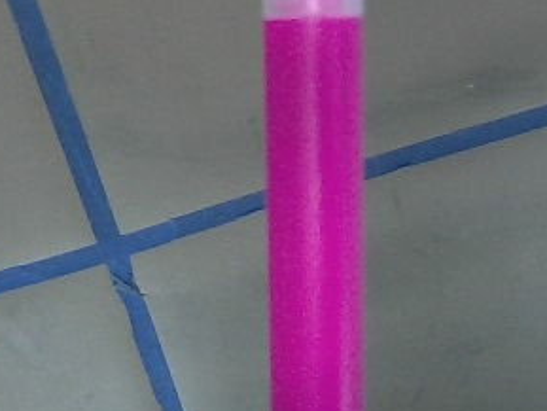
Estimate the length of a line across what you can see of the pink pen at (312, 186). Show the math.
Real size ≈ 1.5 cm
Endpoints: (267, 187), (361, 186)
Apparent size = √((361 − 267)² + (187 − 186)²) = 94 px
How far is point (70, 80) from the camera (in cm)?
32.3
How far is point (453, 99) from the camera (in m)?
0.359
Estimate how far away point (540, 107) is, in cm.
36.9
